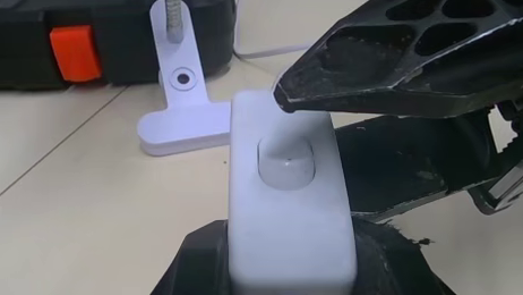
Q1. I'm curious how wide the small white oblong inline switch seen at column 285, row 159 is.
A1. 11 mm

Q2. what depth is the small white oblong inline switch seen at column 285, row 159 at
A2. 89 mm

